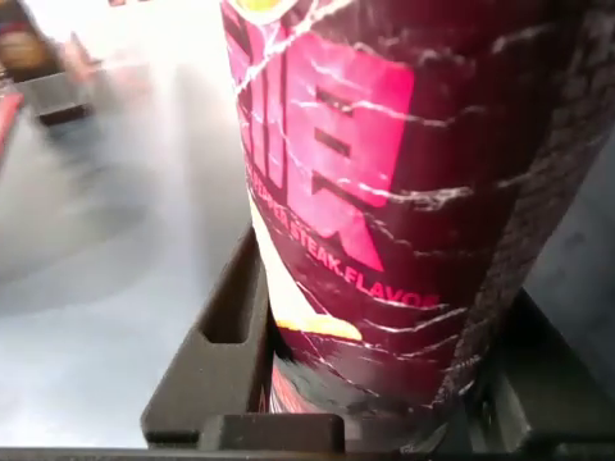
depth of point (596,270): 6 inches
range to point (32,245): 11 inches
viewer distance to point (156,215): 12 inches
